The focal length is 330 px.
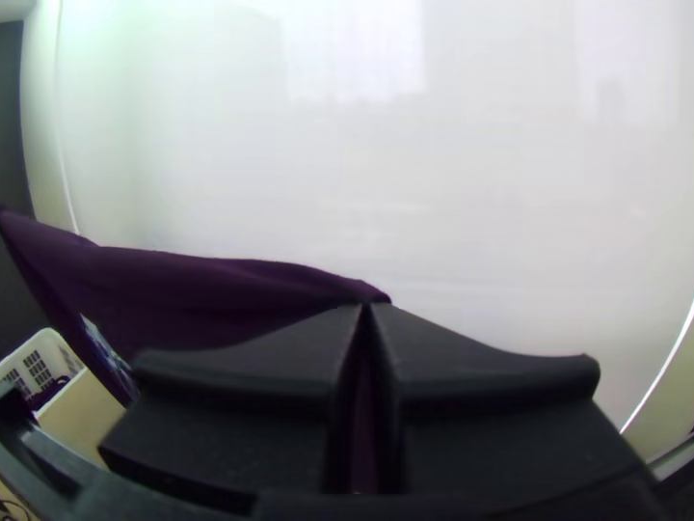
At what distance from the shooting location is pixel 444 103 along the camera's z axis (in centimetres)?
45.8

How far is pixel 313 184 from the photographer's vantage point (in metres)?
0.58

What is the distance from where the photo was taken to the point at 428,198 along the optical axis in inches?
20.95

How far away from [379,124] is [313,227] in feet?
0.74

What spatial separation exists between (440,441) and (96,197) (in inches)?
43.86

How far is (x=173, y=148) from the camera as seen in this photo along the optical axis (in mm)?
635

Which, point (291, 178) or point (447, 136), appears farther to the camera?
point (291, 178)

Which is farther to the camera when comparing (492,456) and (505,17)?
(505,17)

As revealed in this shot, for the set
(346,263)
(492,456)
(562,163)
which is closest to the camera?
(492,456)

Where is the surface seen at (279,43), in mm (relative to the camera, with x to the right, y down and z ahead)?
(-127, -374, 483)

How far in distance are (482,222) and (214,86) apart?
0.57m

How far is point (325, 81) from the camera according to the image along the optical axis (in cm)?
49.4

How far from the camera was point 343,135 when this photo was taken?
0.53m

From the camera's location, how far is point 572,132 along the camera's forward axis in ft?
1.35

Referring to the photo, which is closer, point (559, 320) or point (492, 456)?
point (492, 456)

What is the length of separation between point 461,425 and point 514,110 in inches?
20.68

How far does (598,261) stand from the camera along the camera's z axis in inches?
19.24

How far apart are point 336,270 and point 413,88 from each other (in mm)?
361

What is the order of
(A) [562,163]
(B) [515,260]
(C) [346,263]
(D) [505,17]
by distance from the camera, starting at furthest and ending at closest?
1. (C) [346,263]
2. (B) [515,260]
3. (A) [562,163]
4. (D) [505,17]

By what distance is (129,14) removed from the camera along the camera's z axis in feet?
1.72

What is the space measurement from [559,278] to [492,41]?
43.3 cm

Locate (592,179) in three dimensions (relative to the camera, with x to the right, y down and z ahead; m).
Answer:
(0.412, -0.124, 0.433)

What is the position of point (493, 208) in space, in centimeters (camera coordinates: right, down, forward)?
(24.2, -8.2, 50.8)
